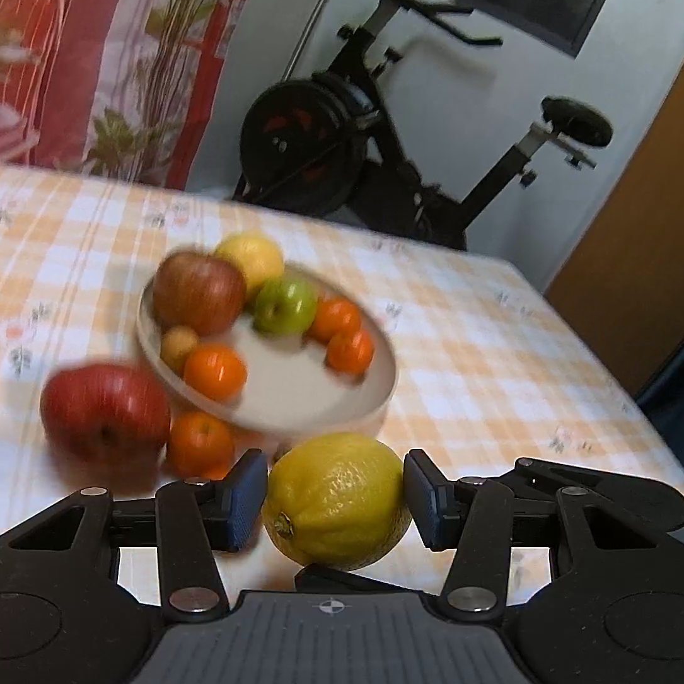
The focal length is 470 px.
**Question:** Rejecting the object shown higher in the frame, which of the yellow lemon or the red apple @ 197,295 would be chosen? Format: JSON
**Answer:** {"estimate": "the yellow lemon"}

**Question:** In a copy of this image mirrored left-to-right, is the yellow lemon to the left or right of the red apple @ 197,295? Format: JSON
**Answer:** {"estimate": "left"}

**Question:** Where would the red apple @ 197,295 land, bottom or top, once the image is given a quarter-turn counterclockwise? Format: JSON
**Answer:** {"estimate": "bottom"}

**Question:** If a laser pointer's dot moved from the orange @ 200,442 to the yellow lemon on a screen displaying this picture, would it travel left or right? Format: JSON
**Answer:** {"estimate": "right"}

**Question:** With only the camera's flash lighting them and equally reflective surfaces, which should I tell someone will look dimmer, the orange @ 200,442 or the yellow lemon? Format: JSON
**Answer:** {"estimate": "the orange"}

